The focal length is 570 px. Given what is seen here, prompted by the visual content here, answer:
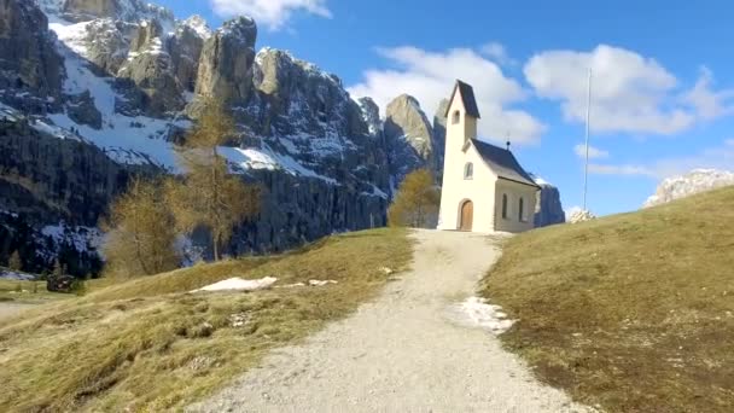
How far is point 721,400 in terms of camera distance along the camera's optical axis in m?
12.9

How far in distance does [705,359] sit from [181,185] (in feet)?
131

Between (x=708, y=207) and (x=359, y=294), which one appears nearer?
(x=359, y=294)

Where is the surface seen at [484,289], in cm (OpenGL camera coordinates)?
(543, -381, -2641)

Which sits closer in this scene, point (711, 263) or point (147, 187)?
point (711, 263)

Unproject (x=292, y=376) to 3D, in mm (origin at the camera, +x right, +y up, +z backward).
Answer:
(-1896, -4332, -14625)

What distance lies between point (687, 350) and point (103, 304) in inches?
1019

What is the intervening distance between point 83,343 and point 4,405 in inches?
160

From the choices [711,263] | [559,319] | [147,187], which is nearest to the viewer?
[559,319]

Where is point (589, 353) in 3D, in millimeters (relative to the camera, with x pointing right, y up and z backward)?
(6388, -4207, -16422)

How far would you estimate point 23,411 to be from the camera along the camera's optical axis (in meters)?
15.8

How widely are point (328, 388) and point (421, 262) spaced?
19.9 m

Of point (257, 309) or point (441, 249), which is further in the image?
point (441, 249)

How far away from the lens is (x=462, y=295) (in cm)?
2570

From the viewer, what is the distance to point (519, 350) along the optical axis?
55.7 ft

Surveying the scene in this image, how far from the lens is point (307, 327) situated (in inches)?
762

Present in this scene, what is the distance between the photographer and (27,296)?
177ft

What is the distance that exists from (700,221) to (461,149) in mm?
30614

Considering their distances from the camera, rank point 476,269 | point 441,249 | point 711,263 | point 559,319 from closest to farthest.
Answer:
point 559,319, point 711,263, point 476,269, point 441,249

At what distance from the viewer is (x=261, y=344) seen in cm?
1727

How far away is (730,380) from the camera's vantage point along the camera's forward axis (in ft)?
45.7

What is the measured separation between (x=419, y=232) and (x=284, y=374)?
31847 mm

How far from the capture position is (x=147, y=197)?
58281 mm
